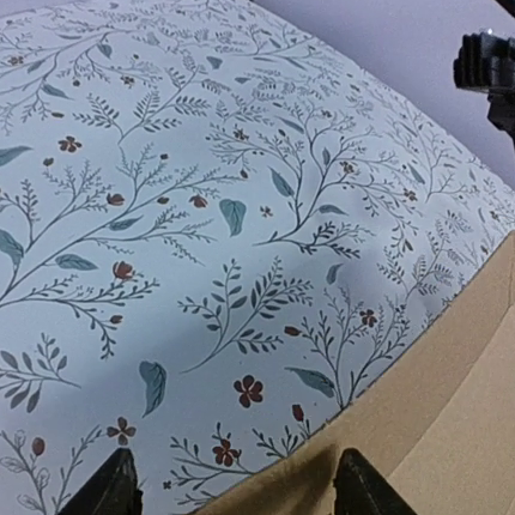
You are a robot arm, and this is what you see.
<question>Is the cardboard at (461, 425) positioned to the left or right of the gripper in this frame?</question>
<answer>Right.</answer>
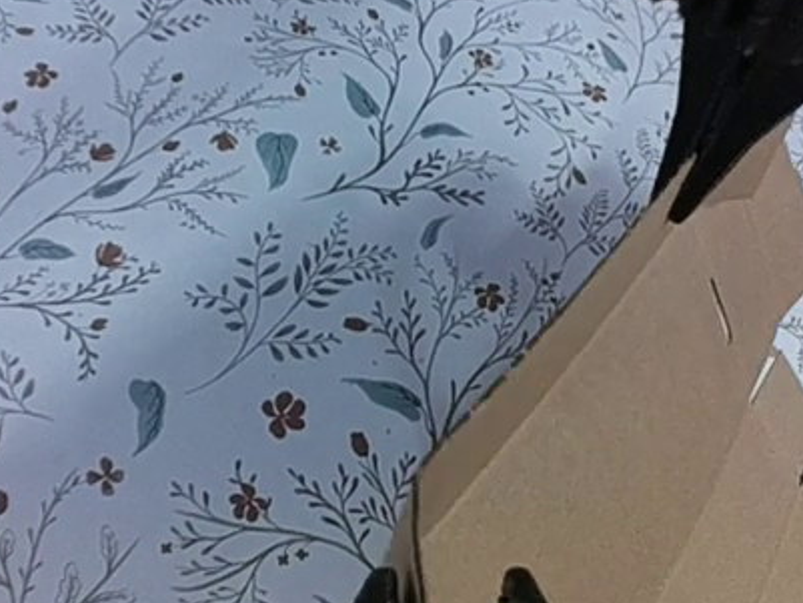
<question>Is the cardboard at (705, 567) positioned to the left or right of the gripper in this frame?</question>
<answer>Right.</answer>
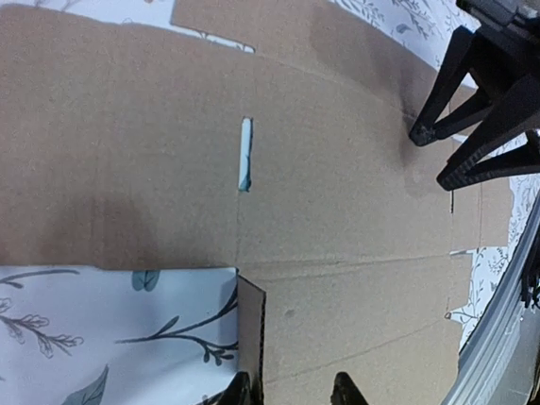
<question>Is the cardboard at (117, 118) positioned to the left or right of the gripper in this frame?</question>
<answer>Left.</answer>
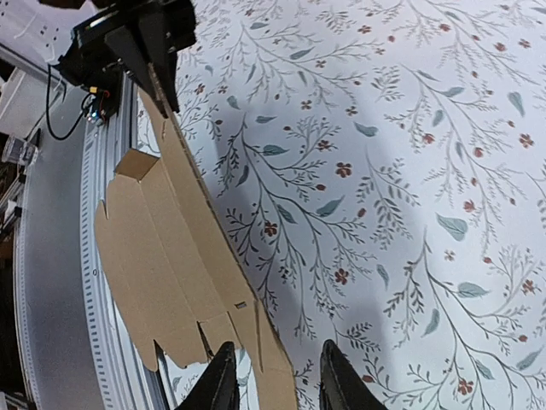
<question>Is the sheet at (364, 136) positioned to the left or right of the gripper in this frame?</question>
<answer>Right.</answer>
